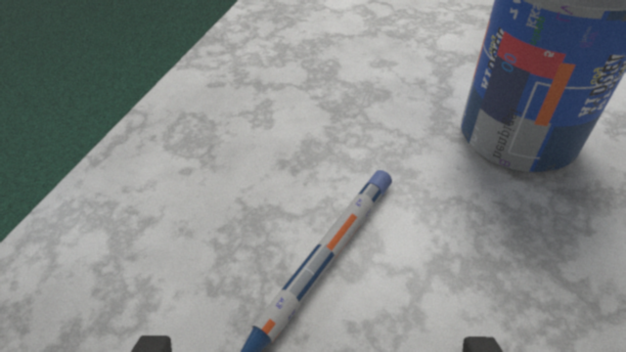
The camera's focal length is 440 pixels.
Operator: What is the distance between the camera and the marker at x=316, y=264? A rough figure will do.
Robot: 21 centimetres
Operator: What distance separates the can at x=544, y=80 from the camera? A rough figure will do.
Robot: 22 centimetres
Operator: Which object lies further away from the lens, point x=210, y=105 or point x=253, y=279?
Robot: point x=210, y=105
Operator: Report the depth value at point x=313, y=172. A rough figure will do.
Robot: 27 centimetres
